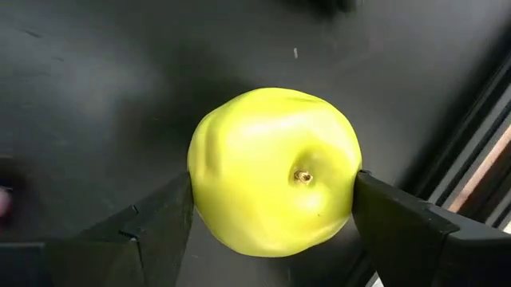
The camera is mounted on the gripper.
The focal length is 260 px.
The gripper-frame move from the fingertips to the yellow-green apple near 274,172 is 0.3 cm left, 1.3 cm up and 1.2 cm back.
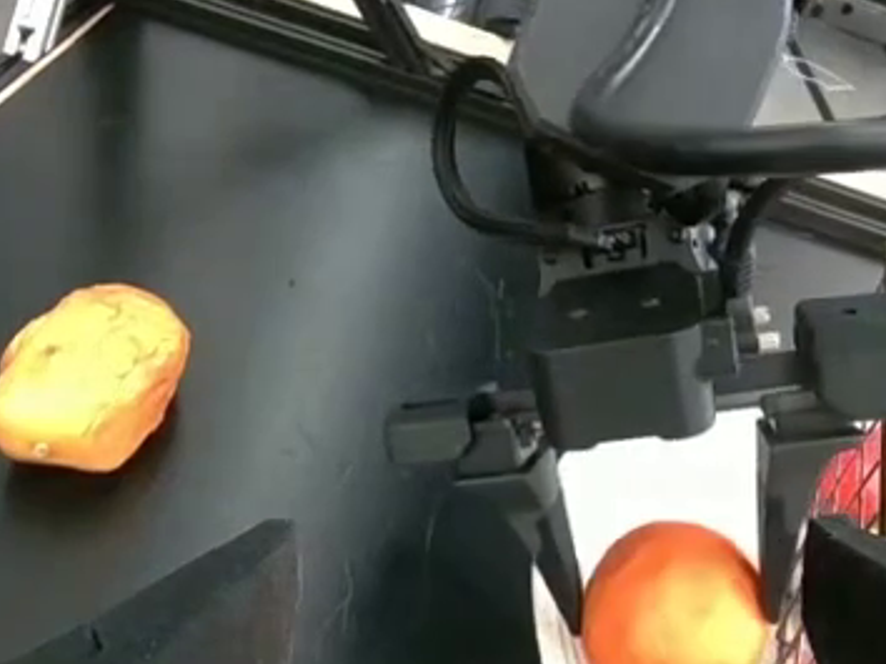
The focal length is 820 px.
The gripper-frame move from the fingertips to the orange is 5.2 cm right, 10.5 cm down and 14.3 cm forward.
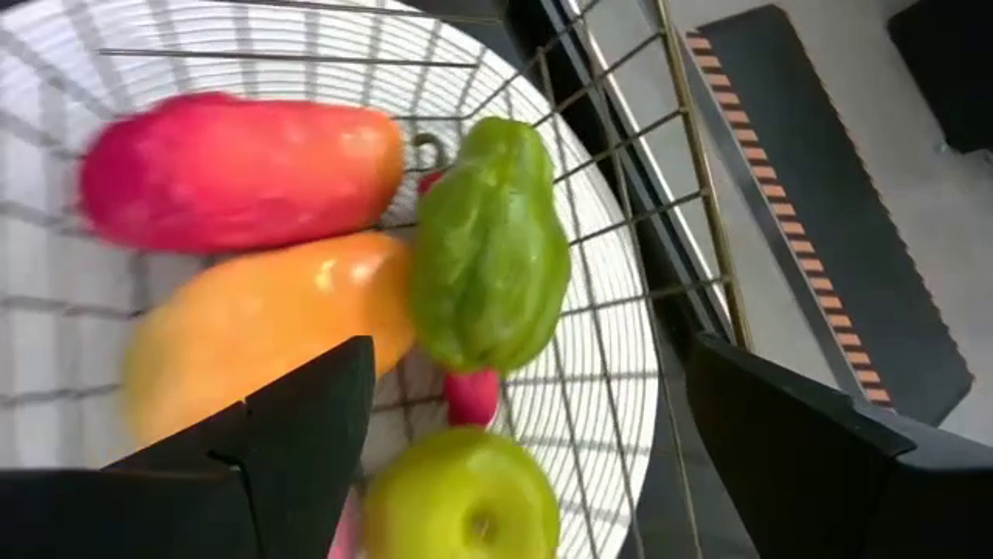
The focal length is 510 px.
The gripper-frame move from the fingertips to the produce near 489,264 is 1.2 cm left, 0.0 cm up and 6.4 cm forward.
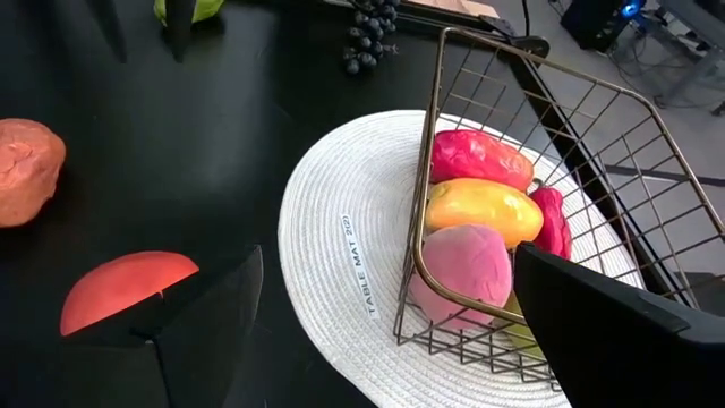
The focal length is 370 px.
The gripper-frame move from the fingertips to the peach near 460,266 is 5.7 cm right, 7.3 cm down and 12.3 cm forward.
